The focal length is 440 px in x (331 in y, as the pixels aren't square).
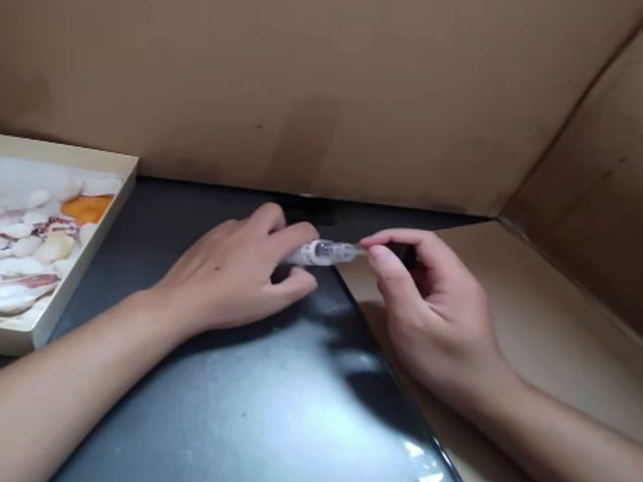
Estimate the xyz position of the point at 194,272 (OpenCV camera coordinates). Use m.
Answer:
(-0.089, 0.029, 0.317)

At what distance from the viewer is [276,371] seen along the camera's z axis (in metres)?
0.339

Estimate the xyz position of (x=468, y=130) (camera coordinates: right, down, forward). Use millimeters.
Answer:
(126, -126, 395)

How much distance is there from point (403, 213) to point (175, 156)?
0.836ft

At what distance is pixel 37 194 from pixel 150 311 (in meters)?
0.225

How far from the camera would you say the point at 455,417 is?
1.030 feet

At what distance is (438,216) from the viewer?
50.7 cm

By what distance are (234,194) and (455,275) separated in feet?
0.871

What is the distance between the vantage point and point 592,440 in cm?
28.9

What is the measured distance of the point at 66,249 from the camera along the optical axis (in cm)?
35.8

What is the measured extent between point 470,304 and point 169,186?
12.78 inches

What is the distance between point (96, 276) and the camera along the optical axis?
15.00 inches

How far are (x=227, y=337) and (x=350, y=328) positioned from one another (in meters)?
0.096

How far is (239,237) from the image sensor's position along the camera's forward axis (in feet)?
1.103

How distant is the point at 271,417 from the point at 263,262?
0.119m

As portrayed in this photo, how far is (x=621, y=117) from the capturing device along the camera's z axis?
13.89 inches

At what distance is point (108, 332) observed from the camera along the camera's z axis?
27.8 cm

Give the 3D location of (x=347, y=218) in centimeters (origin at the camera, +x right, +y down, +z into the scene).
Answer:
(2.6, -3.4, 51.0)
